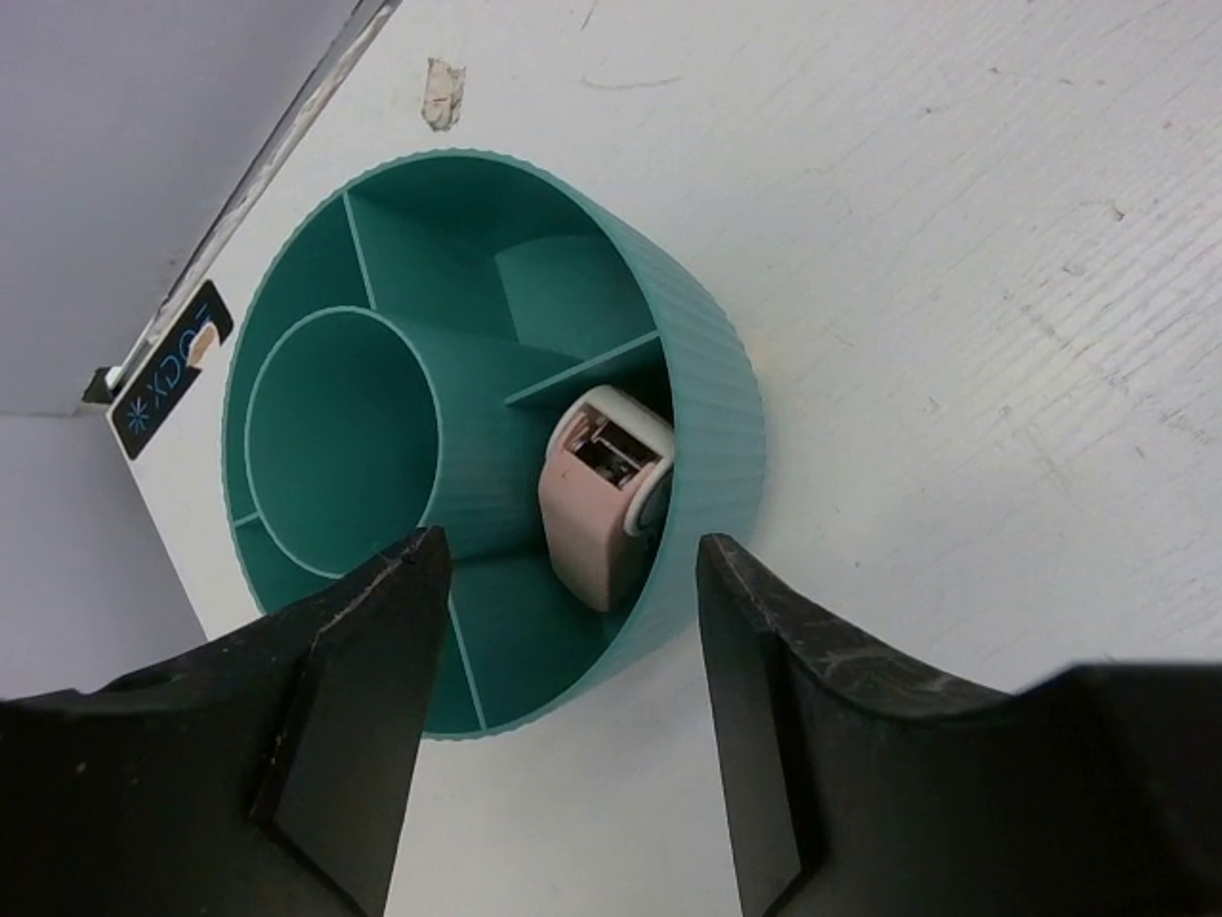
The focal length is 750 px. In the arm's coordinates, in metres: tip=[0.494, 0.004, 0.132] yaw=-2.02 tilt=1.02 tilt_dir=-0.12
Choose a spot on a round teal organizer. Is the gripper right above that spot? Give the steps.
Round teal organizer: pixel (443, 306)
Going straight down, the gripper lands at: (642, 542)
Error right in the picture ≈ -0.070 m
Error up in the picture ≈ 0.069 m
Picture right, in the arm's axes = (cos(yaw), sin(yaw)) = (cos(-2.02), sin(-2.02)) = (-0.434, -0.901)
Picture up, in the arm's axes = (-sin(yaw), cos(yaw)) = (0.901, -0.434)
Move = error right * picture right + error up * picture up = -0.070 * (-0.434, -0.901) + 0.069 * (0.901, -0.434) = (0.093, 0.033) m
New position = tip + move = (0.494, 0.004) + (0.093, 0.033) = (0.587, 0.037) m
Length of the move = sqrt(0.093^2 + 0.033^2) = 0.099 m
Lined up (within 0.02 m)? 0.099 >= 0.02, so no
